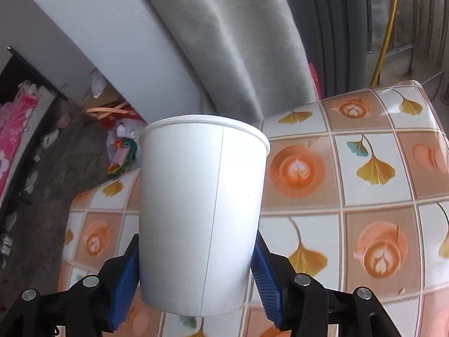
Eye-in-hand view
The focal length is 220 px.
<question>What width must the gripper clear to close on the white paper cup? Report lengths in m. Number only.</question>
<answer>0.055</answer>
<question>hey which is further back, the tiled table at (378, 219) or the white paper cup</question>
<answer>tiled table</answer>
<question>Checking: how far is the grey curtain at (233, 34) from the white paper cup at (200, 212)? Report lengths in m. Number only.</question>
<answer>0.503</answer>
